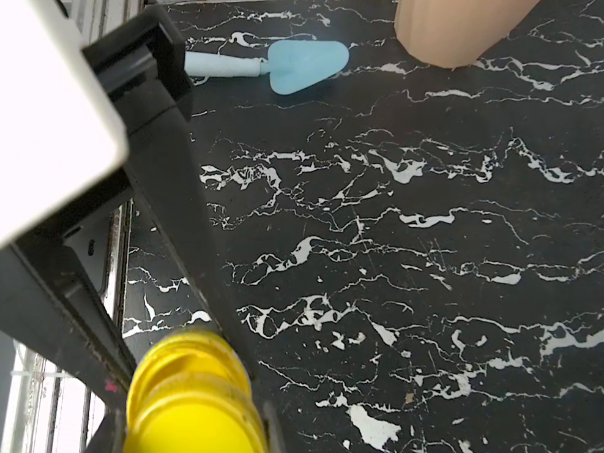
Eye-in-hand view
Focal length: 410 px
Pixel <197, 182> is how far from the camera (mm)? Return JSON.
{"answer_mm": 112}
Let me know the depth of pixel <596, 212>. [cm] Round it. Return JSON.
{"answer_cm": 48}
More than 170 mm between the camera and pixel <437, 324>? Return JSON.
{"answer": true}
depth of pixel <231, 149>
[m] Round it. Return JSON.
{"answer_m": 0.44}
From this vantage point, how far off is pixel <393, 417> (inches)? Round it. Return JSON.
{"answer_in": 15}
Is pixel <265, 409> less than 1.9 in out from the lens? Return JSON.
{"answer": false}
